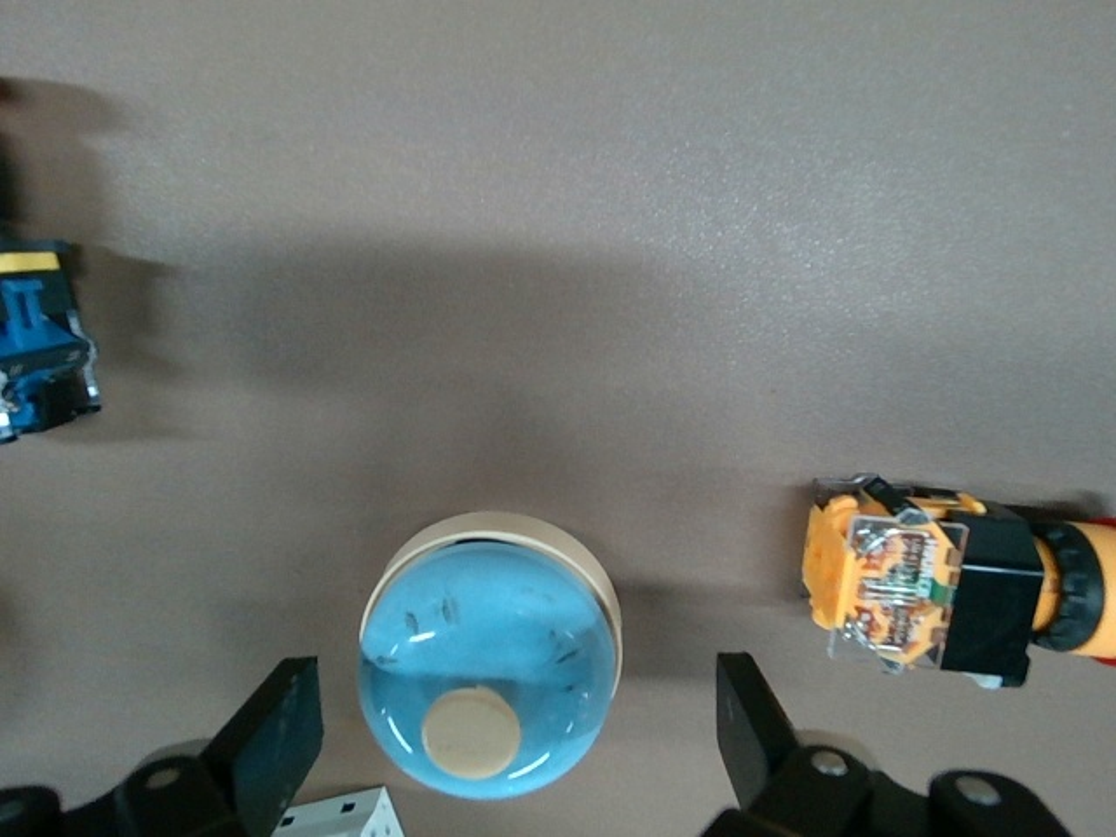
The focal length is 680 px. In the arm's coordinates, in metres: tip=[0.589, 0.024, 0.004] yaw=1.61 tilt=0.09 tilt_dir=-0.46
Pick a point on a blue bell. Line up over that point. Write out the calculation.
Blue bell: pixel (490, 653)
Where the gripper would land: (517, 666)
Offset right in the image ≈ -0.002 m
Offset up in the image ≈ 0.016 m
Image right, in the arm's axes = (cos(yaw), sin(yaw)) = (cos(1.61), sin(1.61)) = (-0.039, 0.999)
Image up, in the arm's axes = (-sin(yaw), cos(yaw)) = (-0.999, -0.039)
Move = offset right · image right + offset up · image up = -0.002 · (-0.039, 0.999) + 0.016 · (-0.999, -0.039) = (-0.016, -0.003) m
Goal = tip + move = (0.589, 0.024) + (-0.016, -0.003) = (0.573, 0.021) m
Length of the move = √((-0.016)² + (-0.003)²) = 0.016 m
Lined up to begin with (within 0.02 m)? 0.016 < 0.02, so yes
